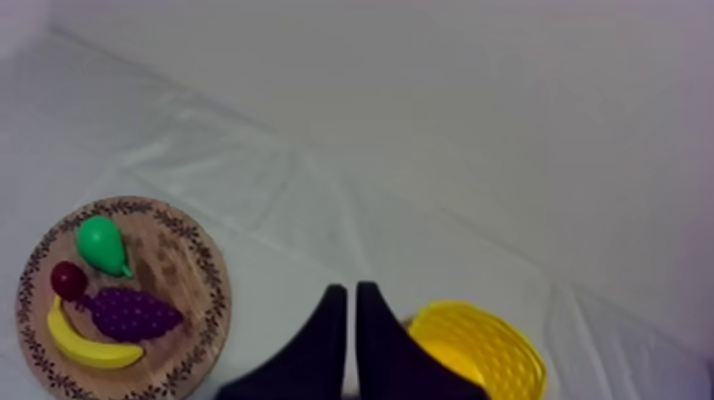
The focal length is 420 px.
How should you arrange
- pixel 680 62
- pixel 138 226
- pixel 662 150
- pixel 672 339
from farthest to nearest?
pixel 672 339 > pixel 138 226 > pixel 662 150 > pixel 680 62

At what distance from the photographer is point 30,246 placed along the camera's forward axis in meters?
0.434

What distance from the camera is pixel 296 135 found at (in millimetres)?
642

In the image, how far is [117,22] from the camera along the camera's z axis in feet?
2.013

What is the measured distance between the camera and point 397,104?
1.789 feet

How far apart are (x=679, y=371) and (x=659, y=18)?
0.620m

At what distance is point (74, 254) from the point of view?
0.448 meters

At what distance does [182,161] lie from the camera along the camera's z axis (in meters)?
0.576

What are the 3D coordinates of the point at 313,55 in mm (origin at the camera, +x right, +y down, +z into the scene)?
(-75, -200, 539)

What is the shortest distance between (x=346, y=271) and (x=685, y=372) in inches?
26.47

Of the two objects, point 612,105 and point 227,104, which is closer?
point 612,105

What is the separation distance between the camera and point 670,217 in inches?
18.81

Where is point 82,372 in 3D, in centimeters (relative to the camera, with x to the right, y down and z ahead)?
(-33.6, 20.1, 36.8)

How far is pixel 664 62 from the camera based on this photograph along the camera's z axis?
371 millimetres

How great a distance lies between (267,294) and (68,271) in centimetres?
26.1

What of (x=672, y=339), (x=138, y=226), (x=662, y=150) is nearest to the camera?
(x=662, y=150)

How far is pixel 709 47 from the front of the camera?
333 millimetres

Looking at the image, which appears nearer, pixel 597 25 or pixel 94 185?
pixel 597 25

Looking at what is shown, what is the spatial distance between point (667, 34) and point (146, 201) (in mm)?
698

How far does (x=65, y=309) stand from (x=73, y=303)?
0.015 metres

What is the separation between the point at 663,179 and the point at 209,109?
702 millimetres

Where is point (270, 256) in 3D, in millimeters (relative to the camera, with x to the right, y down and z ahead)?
(-128, 72, 527)
